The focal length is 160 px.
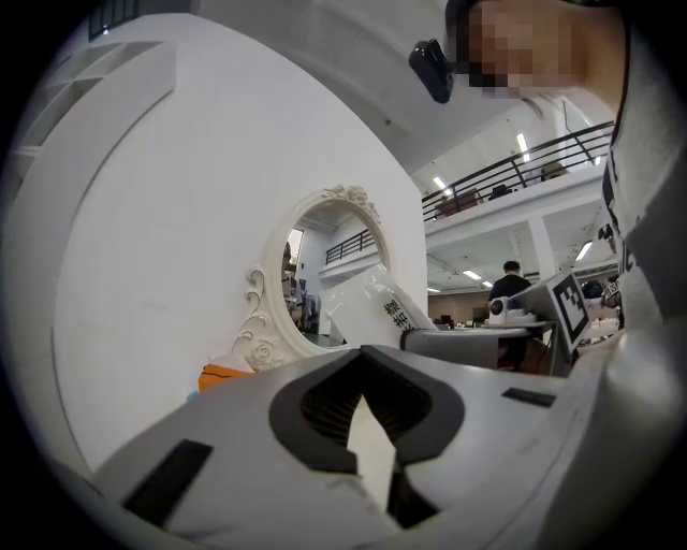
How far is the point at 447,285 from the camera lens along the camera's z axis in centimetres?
540.4

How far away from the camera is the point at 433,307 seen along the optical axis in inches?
230.19

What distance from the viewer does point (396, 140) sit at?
2.53 metres

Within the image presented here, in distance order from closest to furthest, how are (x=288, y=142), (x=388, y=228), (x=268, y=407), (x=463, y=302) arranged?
(x=268, y=407) → (x=288, y=142) → (x=388, y=228) → (x=463, y=302)

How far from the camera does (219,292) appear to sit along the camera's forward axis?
366 millimetres

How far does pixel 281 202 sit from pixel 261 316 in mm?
375

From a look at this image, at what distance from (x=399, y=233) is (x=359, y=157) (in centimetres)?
48.8

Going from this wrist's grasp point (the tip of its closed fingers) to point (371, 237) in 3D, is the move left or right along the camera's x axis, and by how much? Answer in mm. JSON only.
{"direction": "right", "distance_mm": 105}

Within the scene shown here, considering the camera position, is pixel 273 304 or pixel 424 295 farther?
pixel 424 295

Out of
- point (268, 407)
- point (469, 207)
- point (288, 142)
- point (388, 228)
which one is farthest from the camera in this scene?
point (469, 207)

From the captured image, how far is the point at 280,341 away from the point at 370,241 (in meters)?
0.56

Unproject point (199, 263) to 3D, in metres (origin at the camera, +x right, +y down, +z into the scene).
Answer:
(-0.401, -0.023, 0.345)

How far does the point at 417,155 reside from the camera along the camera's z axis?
8.836 ft

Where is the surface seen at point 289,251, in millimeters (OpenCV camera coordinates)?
(-196, -68, 518)

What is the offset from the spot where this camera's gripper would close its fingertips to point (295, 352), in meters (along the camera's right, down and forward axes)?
(-0.166, 0.190, 0.335)

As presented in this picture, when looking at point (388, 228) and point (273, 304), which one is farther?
point (388, 228)

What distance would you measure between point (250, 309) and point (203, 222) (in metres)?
0.29

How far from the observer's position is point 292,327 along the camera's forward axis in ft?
1.50

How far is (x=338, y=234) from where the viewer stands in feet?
2.20

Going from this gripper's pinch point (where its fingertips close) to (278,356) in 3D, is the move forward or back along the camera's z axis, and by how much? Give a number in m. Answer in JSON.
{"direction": "forward", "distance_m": 0.310}

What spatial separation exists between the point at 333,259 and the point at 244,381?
1.920ft

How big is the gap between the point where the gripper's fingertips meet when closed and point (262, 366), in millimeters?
421

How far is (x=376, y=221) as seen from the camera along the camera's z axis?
2.381 ft

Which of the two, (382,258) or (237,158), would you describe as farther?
(382,258)

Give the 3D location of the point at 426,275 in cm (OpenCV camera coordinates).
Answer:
(52.1, 2.2, 101.5)

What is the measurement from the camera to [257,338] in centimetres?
39.6

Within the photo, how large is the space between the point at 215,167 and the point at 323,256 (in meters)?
0.50
